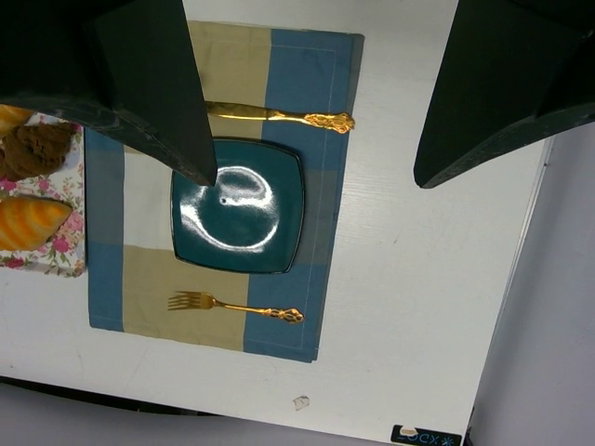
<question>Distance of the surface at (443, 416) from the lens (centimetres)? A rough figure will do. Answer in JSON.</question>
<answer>{"value_cm": 57}</answer>
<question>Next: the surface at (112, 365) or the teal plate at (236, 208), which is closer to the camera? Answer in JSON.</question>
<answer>{"value": "teal plate at (236, 208)"}</answer>
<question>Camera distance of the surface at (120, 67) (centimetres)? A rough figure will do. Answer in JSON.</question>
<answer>{"value_cm": 7}</answer>
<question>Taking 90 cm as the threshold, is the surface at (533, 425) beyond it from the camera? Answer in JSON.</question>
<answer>{"value": false}</answer>
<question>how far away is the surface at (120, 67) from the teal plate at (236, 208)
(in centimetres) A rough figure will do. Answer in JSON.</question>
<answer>{"value_cm": 43}</answer>
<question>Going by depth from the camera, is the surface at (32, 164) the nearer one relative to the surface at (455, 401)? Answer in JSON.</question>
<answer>{"value": true}</answer>
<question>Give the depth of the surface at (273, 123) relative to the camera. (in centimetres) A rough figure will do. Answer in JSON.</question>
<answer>{"value_cm": 49}</answer>
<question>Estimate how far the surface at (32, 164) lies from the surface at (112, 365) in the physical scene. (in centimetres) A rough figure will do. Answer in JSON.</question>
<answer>{"value_cm": 34}</answer>
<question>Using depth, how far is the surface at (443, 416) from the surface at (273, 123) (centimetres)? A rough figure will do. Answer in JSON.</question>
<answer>{"value_cm": 52}</answer>
